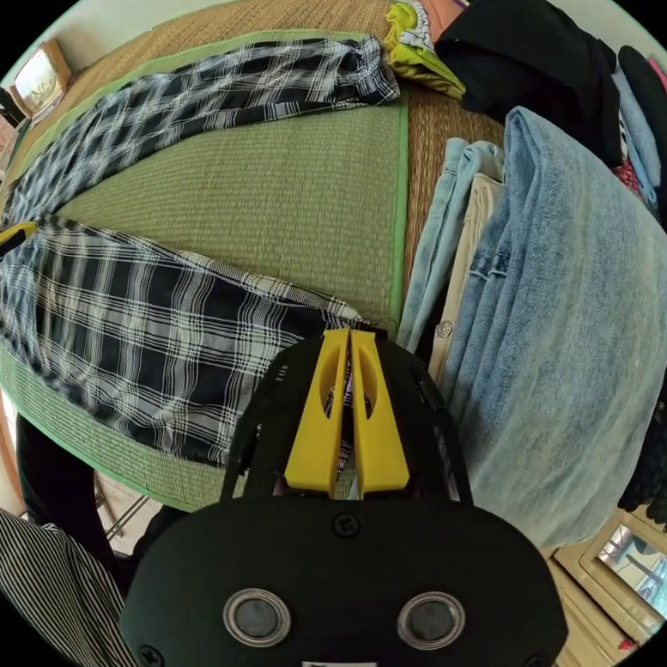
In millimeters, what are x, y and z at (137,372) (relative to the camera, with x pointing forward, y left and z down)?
(141, 143, 27)

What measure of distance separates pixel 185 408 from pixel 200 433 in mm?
20

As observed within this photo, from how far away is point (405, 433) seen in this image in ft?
0.23

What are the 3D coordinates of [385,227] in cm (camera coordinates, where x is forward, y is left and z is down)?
(15.0, -3.4, -7.1)

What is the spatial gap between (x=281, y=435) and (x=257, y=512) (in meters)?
0.03

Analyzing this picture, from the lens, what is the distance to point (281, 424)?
72 mm

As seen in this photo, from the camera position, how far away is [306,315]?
0.464 feet

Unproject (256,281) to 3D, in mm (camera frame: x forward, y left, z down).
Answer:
(142, 48, -32)

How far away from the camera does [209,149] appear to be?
0.489 feet

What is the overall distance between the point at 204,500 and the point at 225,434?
7.1 cm

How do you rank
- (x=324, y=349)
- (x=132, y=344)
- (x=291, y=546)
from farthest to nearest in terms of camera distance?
(x=132, y=344)
(x=324, y=349)
(x=291, y=546)

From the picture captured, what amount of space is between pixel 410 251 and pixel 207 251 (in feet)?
0.45

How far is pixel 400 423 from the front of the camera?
0.236 feet

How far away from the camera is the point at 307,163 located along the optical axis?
0.490ft

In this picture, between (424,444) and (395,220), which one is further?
(395,220)

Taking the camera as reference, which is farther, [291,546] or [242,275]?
[242,275]

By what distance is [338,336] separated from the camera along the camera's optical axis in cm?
10.9

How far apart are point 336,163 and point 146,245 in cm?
15.1

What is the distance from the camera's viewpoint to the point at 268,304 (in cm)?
14.2

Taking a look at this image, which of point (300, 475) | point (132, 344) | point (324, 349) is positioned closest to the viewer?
point (300, 475)

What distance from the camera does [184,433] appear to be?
143 millimetres

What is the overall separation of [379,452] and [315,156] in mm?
187

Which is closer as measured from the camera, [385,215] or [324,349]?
[324,349]
